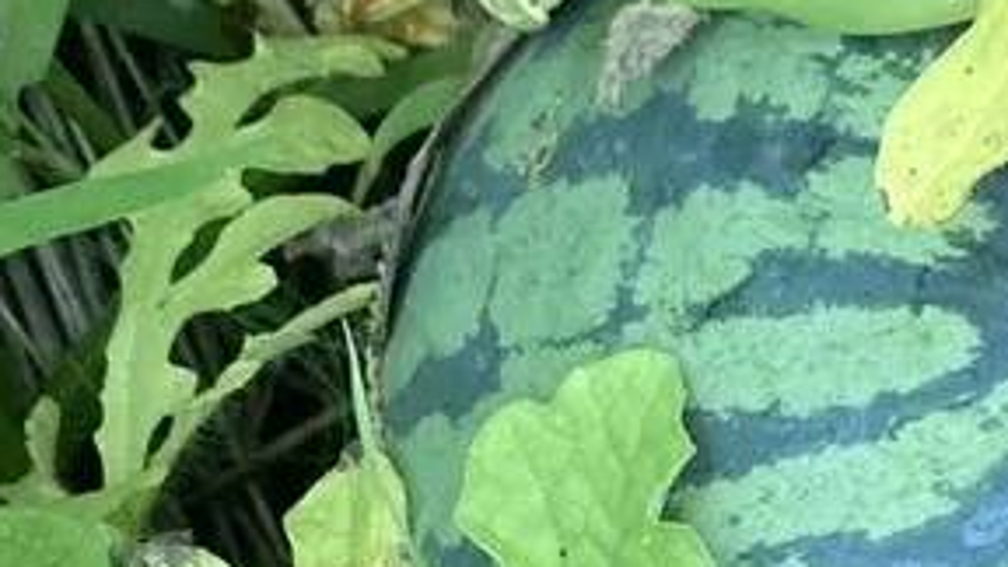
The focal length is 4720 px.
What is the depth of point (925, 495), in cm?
64.8
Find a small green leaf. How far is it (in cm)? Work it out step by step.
Pixel: (222, 250)
Opposite edges: (110, 505), (313, 40)
Apparent span = sqrt((313 - 110)^2 + (505 - 40)^2) = 507 px
Real span: about 7.9 cm
Distance from the camera = focal length * real span / apparent span = 4720 * 7.9 / 507 = 73.5 cm
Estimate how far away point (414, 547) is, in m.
0.672
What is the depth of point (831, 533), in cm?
65.1
